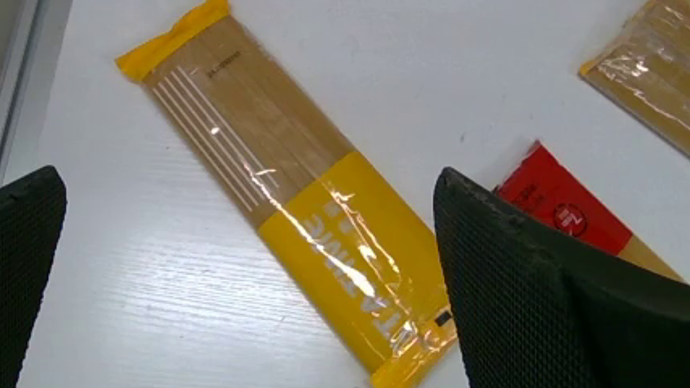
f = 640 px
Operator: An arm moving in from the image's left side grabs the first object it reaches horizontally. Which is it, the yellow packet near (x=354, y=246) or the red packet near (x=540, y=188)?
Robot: The yellow packet.
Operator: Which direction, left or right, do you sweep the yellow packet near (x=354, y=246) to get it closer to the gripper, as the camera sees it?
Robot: Left.
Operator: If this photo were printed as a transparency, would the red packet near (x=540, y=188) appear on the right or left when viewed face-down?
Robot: Left.
